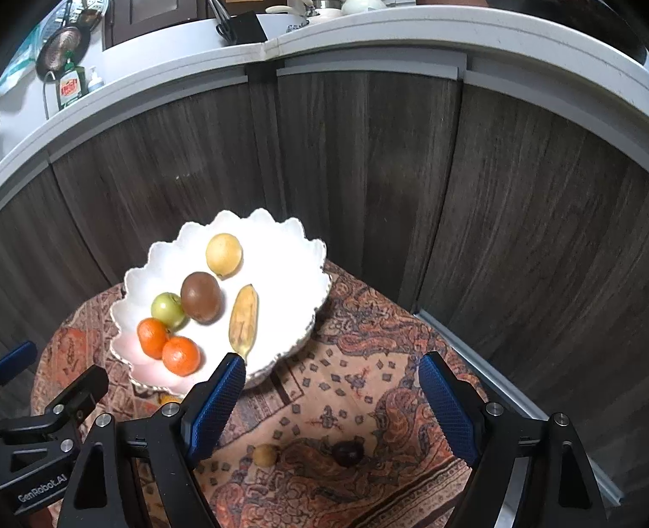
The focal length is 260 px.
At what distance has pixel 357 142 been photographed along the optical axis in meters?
0.32

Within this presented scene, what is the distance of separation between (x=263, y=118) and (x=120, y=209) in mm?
328

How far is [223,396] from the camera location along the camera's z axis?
83 millimetres

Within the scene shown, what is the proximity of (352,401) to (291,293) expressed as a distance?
150mm

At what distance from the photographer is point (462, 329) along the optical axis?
0.31 m

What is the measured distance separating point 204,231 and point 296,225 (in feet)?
0.50

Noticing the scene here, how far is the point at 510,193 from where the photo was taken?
191 mm

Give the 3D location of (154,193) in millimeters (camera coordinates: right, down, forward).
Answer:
(-318, -137, 405)

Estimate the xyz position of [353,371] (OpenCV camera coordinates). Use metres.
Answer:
(0.030, 0.113, 0.259)

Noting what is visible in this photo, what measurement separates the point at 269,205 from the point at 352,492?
0.56 m

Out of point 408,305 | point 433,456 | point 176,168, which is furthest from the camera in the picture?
point 176,168

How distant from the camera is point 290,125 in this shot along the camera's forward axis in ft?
1.41

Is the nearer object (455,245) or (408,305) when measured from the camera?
(455,245)

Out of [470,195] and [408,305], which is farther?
[408,305]

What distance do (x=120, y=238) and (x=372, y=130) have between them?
478 millimetres

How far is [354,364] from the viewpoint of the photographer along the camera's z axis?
0.27m

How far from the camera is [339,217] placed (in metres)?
0.44

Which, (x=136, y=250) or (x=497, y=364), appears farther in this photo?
(x=136, y=250)

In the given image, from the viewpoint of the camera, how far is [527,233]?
19.1cm

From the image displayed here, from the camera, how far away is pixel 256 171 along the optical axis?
0.52m

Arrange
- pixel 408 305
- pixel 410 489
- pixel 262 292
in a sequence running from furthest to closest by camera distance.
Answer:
pixel 408 305 → pixel 262 292 → pixel 410 489

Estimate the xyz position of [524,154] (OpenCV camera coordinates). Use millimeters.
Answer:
(169, -99, 162)

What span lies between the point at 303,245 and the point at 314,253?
2.7 centimetres
